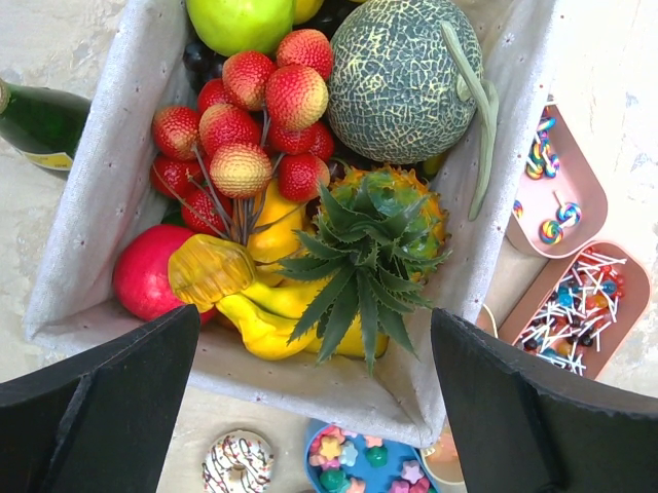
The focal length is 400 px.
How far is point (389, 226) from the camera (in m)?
0.23
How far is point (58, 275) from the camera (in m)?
0.22
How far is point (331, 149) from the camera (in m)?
0.32
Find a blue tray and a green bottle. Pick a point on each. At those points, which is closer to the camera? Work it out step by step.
Blue tray: pixel (361, 459), depth ~ 41.8 cm
Green bottle: pixel (40, 117), depth ~ 25.5 cm
Depths: 25.5 < 41.8
Closer to the camera: green bottle
